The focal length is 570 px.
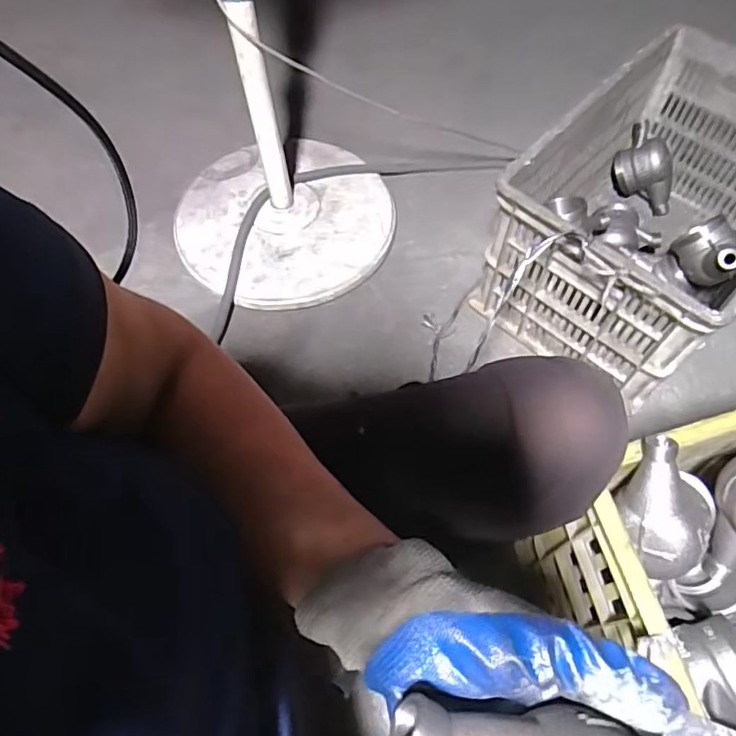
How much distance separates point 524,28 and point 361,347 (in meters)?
0.911

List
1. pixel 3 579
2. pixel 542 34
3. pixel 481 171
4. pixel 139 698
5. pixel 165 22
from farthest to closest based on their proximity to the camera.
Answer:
pixel 542 34 > pixel 165 22 > pixel 481 171 > pixel 139 698 > pixel 3 579

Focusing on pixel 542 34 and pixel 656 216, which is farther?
pixel 542 34

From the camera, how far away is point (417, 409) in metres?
0.397

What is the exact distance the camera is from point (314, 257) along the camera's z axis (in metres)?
0.940

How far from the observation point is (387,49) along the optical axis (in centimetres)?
125.6

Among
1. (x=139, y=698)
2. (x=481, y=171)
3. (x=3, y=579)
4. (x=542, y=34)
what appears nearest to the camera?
(x=3, y=579)

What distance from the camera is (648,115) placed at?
949mm

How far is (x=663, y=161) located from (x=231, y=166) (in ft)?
2.430

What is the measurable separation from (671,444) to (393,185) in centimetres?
75.2

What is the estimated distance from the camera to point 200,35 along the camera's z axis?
3.713 ft

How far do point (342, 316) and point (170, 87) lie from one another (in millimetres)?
581

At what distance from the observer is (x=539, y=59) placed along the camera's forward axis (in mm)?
1356

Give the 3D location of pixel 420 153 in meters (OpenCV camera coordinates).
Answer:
(0.100, -0.406, 1.079)

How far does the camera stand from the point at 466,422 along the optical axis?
0.376 meters

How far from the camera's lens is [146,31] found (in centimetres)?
117.5

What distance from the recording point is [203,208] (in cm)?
100.6

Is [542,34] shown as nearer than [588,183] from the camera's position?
No

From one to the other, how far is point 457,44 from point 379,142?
41.7 cm

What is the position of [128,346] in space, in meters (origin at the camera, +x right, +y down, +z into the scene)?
(-0.107, -0.010, 0.256)

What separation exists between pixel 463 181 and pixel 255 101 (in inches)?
16.79

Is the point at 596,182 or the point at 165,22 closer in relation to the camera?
the point at 596,182

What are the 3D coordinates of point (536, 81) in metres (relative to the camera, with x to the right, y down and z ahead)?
(0.411, -0.696, 1.385)
